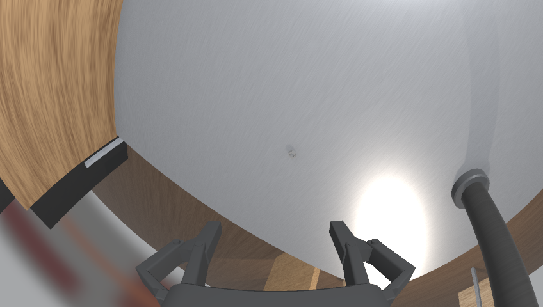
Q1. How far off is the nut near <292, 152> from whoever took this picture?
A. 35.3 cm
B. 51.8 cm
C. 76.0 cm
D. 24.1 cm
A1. A

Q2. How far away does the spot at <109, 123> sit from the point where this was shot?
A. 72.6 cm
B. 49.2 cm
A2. B

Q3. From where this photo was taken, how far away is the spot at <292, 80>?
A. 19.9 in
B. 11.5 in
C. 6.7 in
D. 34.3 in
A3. B

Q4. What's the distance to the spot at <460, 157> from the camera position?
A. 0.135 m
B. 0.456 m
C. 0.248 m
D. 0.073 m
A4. C

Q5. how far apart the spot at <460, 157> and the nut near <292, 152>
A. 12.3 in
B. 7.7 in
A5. A

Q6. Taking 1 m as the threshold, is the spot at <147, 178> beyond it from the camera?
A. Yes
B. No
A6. A

